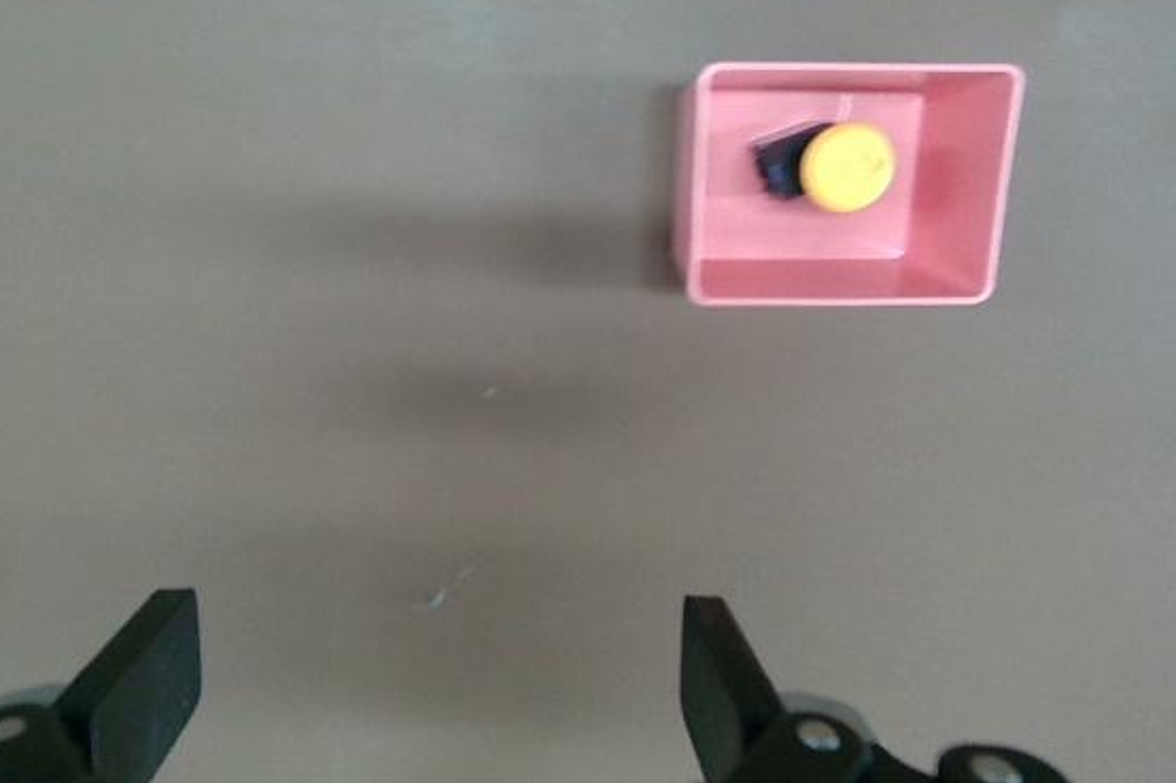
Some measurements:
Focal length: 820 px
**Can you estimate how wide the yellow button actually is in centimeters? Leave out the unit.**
4.0

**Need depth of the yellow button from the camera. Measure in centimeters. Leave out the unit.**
35.7

